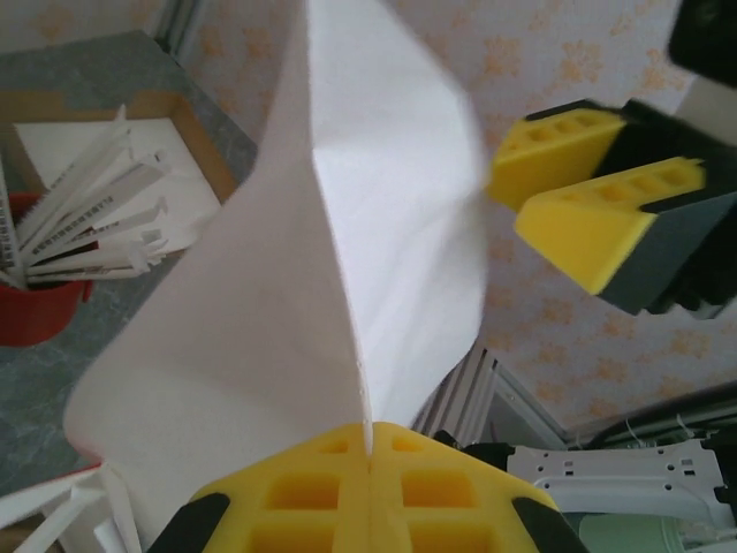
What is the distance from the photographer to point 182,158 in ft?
2.022

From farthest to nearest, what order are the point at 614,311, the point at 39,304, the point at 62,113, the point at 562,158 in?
the point at 614,311 > the point at 62,113 > the point at 39,304 > the point at 562,158

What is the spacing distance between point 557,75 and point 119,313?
1.929 feet

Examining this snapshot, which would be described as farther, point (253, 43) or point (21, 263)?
point (253, 43)

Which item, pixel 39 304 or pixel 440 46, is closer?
pixel 39 304

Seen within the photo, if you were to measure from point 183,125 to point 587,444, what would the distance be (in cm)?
85.0

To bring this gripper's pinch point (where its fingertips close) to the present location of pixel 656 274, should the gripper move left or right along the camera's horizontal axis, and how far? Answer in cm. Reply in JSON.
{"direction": "right", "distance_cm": 10.8}

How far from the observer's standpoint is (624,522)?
0.590 metres

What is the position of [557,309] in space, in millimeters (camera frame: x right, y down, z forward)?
(316, 51, 730)

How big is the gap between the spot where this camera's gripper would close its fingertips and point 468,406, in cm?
69.5

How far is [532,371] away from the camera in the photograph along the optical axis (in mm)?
819

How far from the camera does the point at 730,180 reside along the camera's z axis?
152mm

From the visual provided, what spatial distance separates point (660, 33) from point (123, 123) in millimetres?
560

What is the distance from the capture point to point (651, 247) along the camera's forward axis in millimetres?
154

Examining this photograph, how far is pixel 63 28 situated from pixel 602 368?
0.942 metres

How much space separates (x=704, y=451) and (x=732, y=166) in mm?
378

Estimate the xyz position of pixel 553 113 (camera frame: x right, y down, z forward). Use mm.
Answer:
(82, -71, 195)

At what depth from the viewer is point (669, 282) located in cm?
17.6

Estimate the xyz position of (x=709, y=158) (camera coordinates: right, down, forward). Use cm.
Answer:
(12.5, -4.3, 16.2)

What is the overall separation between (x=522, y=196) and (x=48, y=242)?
396mm

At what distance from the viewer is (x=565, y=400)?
82.1 cm

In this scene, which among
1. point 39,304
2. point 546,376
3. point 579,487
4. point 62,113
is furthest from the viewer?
point 546,376

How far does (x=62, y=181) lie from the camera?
0.372 metres

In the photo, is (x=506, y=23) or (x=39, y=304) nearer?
(x=39, y=304)

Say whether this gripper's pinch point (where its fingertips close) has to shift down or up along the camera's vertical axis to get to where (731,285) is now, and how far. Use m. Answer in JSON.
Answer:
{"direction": "up", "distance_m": 0.032}

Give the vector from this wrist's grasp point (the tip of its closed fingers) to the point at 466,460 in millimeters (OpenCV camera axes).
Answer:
(16, -5, -20)

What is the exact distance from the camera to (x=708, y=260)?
0.176m
